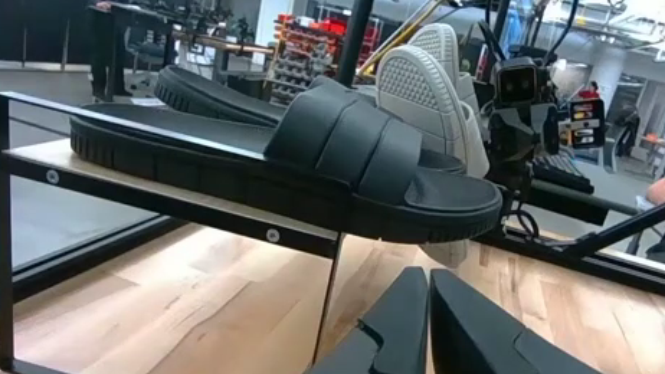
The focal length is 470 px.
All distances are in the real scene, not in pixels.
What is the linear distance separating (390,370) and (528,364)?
0.73 inches

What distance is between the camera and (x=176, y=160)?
0.857 ft

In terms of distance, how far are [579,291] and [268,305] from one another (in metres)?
0.345

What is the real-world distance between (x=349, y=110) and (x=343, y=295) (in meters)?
0.200

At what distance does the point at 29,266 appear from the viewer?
0.365 metres

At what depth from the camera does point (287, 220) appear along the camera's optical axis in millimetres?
253

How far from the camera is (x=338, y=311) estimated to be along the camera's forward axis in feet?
1.257

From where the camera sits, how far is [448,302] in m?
0.082

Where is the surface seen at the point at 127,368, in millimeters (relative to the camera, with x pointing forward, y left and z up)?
(297, 126, -113)

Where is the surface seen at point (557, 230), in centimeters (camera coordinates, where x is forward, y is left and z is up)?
(63.5, -32.3, -6.3)

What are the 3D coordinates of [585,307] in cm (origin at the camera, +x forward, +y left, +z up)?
(45.8, -26.6, -12.6)

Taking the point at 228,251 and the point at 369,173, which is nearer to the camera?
the point at 369,173

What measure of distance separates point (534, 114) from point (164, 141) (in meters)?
0.393

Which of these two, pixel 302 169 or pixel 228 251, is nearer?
pixel 302 169

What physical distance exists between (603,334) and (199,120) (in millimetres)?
404

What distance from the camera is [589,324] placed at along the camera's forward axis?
426mm

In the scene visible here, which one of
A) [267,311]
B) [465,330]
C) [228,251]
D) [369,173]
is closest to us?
[465,330]

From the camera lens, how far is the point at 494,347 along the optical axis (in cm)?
6.4

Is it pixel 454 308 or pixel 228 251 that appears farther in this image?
pixel 228 251

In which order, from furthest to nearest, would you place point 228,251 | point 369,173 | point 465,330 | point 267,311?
point 228,251 → point 267,311 → point 369,173 → point 465,330

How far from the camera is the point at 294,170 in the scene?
24.6 centimetres

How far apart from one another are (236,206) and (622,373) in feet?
1.142

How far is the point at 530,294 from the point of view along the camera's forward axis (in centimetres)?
46.4
